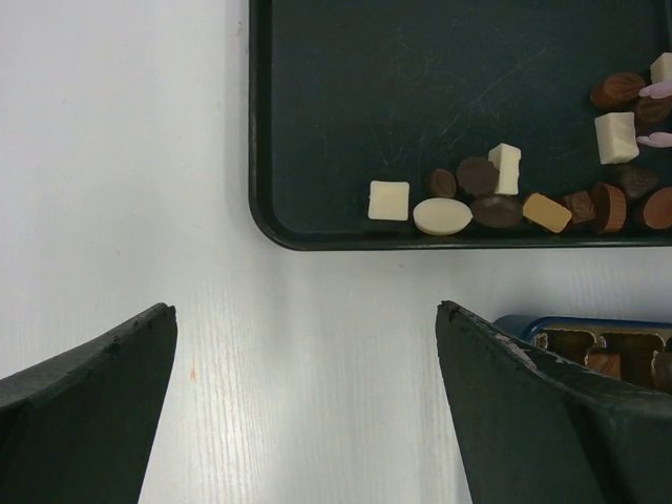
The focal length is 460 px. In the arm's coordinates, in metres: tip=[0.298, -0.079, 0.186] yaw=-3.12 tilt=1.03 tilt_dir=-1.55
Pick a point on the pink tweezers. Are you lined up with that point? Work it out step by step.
Pink tweezers: pixel (664, 89)
Spot straight below the gripper: (307, 316)
Offset right in the picture ≈ 0.262 m
Offset up in the picture ≈ 0.163 m
Picture right, in the arm's axes = (cos(yaw), sin(yaw)) = (cos(-3.12), sin(-3.12)) = (-1.000, -0.022)
Picture up, in the arm's axes = (-sin(yaw), cos(yaw)) = (0.022, -1.000)
Move = offset right × picture right + offset up × picture up = 0.262 × (-1.000, -0.022) + 0.163 × (0.022, -1.000) = (-0.258, -0.169) m
New position = tip + move = (0.298, -0.079) + (-0.258, -0.169) = (0.040, -0.248) m
Distance to move = √((-0.258)² + (-0.169)²) = 0.308 m
Lined up (within 0.02 m)? 0.308 ≥ 0.02, so no
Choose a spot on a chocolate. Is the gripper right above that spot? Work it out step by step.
Chocolate: pixel (497, 209)
Spot straight below the gripper: (307, 316)
Offset right in the picture ≈ 0.132 m
Offset up in the picture ≈ 0.073 m
Picture right, in the arm's axes = (cos(yaw), sin(yaw)) = (cos(-3.12), sin(-3.12)) = (-1.000, -0.022)
Picture up, in the arm's axes = (-sin(yaw), cos(yaw)) = (0.022, -1.000)
Move = offset right × picture right + offset up × picture up = 0.132 × (-1.000, -0.022) + 0.073 × (0.022, -1.000) = (-0.130, -0.076) m
New position = tip + move = (0.298, -0.079) + (-0.130, -0.076) = (0.168, -0.155) m
Distance to move = √((-0.130)² + (-0.076)²) = 0.151 m
Lined up (within 0.02 m)? 0.151 ≥ 0.02, so no
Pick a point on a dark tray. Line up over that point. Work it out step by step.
Dark tray: pixel (397, 83)
Spot straight below the gripper: (307, 316)
Offset right in the picture ≈ 0.069 m
Offset up in the picture ≈ 0.176 m
Picture right, in the arm's axes = (cos(yaw), sin(yaw)) = (cos(-3.12), sin(-3.12)) = (-1.000, -0.022)
Picture up, in the arm's axes = (-sin(yaw), cos(yaw)) = (0.022, -1.000)
Move = offset right × picture right + offset up × picture up = 0.069 × (-1.000, -0.022) + 0.176 × (0.022, -1.000) = (-0.065, -0.178) m
New position = tip + move = (0.298, -0.079) + (-0.065, -0.178) = (0.233, -0.257) m
Distance to move = √((-0.065)² + (-0.178)²) = 0.189 m
Lined up to begin with (within 0.02 m)? 0.189 ≥ 0.02, so no
